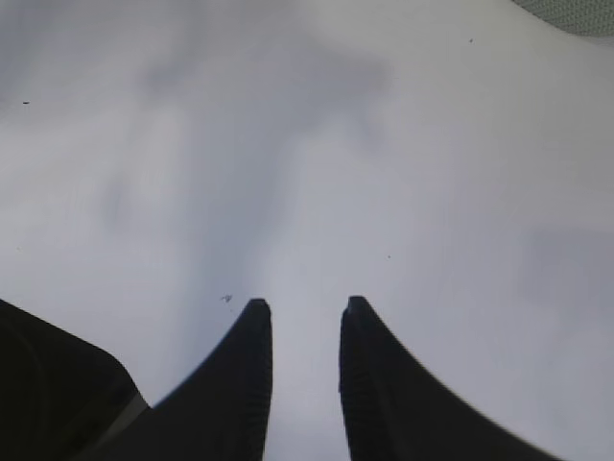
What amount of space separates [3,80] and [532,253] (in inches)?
15.77

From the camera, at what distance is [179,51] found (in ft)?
1.097

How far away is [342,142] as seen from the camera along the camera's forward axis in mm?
347

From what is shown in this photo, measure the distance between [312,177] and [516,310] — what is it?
18.7 centimetres

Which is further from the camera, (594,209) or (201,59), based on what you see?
(594,209)

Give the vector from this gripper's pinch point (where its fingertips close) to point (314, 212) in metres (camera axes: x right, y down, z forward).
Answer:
(0.005, -0.025, 0.225)

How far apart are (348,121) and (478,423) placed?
0.968 feet

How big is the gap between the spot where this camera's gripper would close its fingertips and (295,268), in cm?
22.7

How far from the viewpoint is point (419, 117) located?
13.82 inches

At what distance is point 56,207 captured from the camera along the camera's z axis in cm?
33.1

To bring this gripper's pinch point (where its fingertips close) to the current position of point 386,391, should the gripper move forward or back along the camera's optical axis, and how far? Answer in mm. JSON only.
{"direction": "back", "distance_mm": 44}

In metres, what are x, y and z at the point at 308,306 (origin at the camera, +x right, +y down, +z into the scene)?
(-0.001, 0.070, 0.349)

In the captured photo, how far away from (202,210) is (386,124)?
0.487ft

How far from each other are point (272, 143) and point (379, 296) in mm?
138

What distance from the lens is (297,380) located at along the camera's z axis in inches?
13.79

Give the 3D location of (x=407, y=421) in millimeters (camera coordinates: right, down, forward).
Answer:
(14, 30, 68)

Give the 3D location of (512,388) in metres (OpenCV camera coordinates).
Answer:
(0.156, 0.135, 0.364)

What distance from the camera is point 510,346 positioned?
14.27 inches

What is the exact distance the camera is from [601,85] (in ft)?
1.187

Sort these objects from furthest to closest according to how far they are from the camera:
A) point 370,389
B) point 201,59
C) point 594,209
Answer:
point 594,209 > point 201,59 > point 370,389

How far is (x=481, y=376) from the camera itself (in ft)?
1.186

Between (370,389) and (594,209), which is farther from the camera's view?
(594,209)

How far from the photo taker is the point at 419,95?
35.0 cm

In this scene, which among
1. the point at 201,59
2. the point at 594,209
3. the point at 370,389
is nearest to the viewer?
the point at 370,389

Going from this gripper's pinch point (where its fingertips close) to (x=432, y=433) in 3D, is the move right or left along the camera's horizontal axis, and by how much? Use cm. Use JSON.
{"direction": "right", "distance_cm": 1.8}

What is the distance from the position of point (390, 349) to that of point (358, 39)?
0.976 feet
